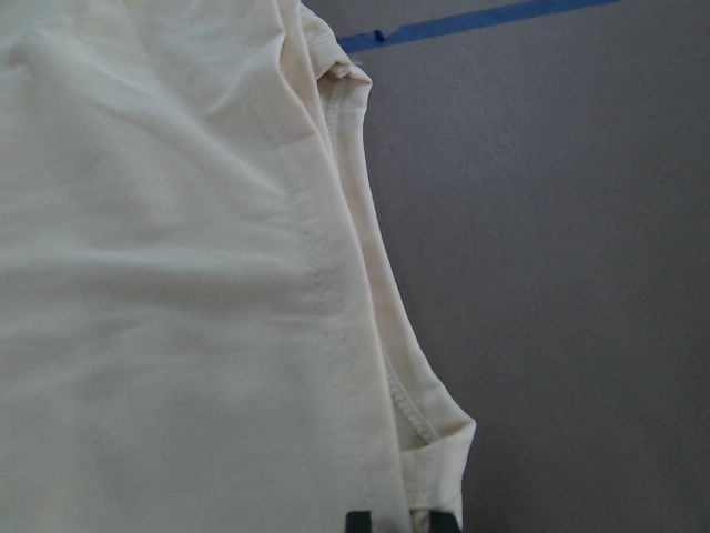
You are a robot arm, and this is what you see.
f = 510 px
please estimate depth for the point at x=224, y=334
=> roughly 0.184 metres
how far between the point at x=622, y=422 and the point at x=108, y=97
=> roughly 0.233 metres
Depth to the point at x=90, y=244, please.
=> roughly 0.197 metres
Tell me which of the point at x=622, y=422 and the point at x=92, y=169 is more distant from the lens.
=> the point at x=92, y=169
